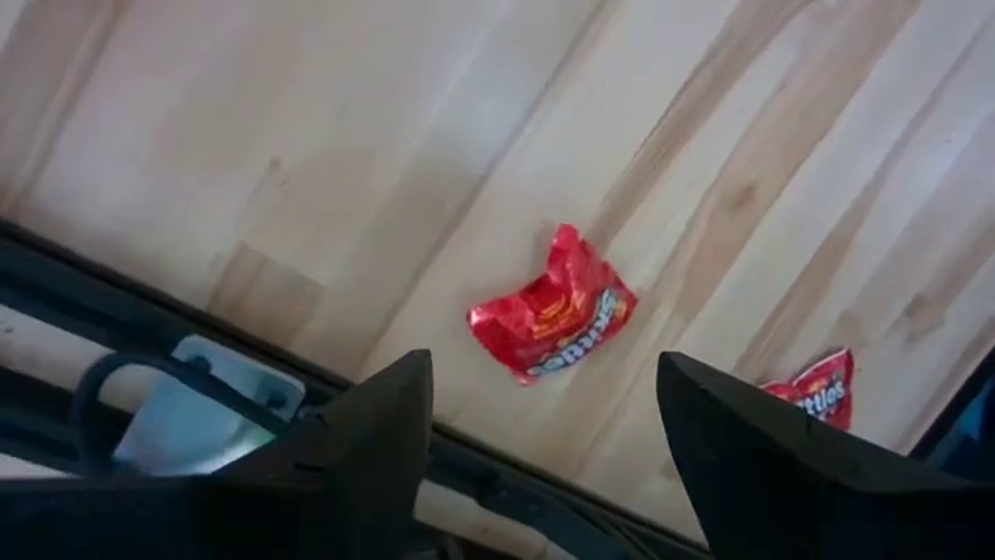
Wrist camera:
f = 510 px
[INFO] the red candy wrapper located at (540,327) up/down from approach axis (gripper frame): down by 0.040 m
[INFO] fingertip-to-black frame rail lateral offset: left by 0.168 m
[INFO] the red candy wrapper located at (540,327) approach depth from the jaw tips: 0.110 m
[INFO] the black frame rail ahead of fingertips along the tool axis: 0.070 m
